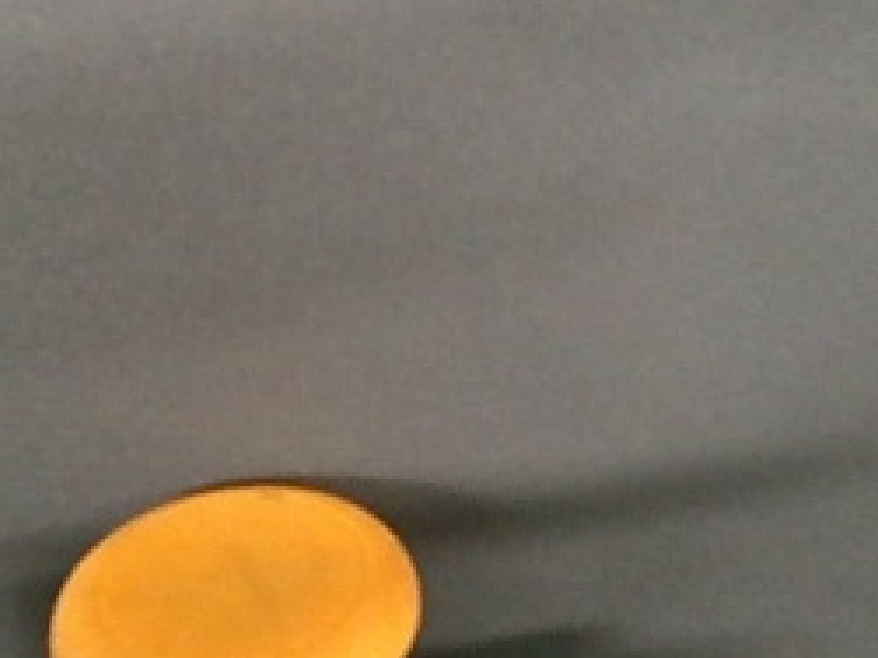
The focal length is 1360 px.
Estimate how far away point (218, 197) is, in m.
0.148
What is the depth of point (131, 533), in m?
0.158
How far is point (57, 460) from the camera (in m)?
0.162
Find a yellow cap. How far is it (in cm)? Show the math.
Location: (232, 621)
Endpoints: (54, 619), (418, 619)
Size in the image = 418 - 54 = 364 px
Actual size ≈ 4.0 cm
Distance from the camera = focal length * actual size / size in the image = 1360 * 4.0 / 364 = 14.9 cm
